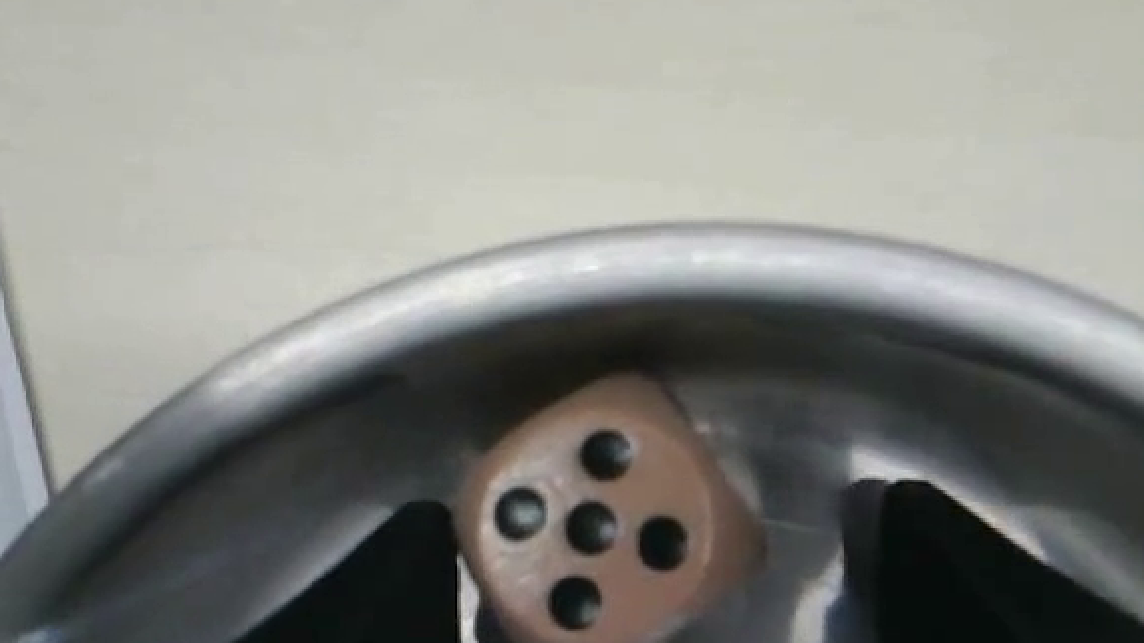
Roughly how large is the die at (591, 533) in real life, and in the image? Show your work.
True span ≈ 2.9 cm
Opposite edges: (491, 606), (707, 451)
Span in pixels = √((707 - 491)² + (606 - 451)²) = 266 px
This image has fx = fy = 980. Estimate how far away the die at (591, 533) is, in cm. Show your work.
Depth = focal length × true span / span in pixels = 980 × 2.9 / 266 = 10.7 cm
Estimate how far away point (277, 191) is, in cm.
15.0
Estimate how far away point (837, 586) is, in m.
0.13
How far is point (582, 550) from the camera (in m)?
0.11
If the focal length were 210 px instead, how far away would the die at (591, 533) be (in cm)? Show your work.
Depth = focal length × true span / span in pixels = 210 × 2.9 / 266 = 2.3 cm
